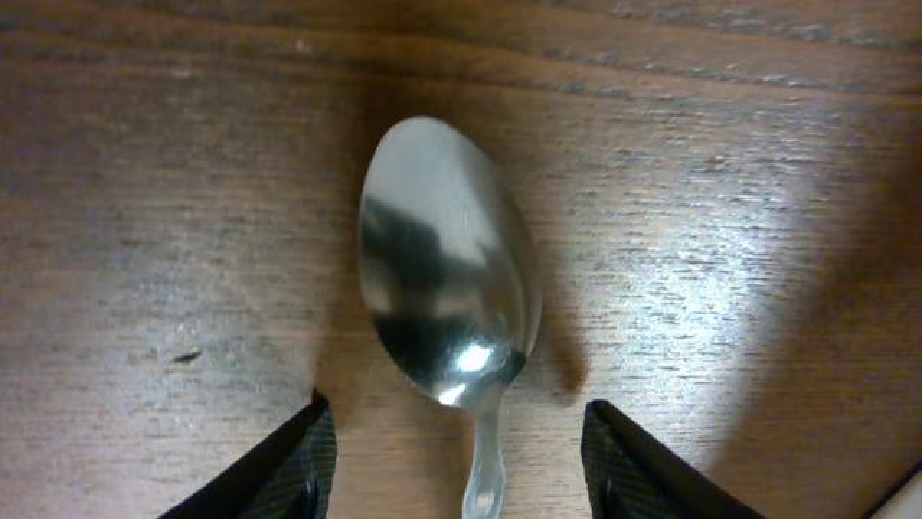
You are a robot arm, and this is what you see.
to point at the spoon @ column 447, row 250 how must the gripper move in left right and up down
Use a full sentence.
Aiming the tool tip at the spoon without moving forward requires 0.1 centimeters left and 4.5 centimeters up.

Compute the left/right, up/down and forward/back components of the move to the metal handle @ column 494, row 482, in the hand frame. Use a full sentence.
To bring the fingertips to the metal handle @ column 494, row 482, the gripper must move 0.8 centimeters right, 1.7 centimeters down and 0.0 centimeters forward.

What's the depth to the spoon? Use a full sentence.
From where the picture was taken, the spoon is about 6.5 centimeters away.

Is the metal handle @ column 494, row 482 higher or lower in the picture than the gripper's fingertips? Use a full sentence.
The metal handle @ column 494, row 482 is lower in the picture.

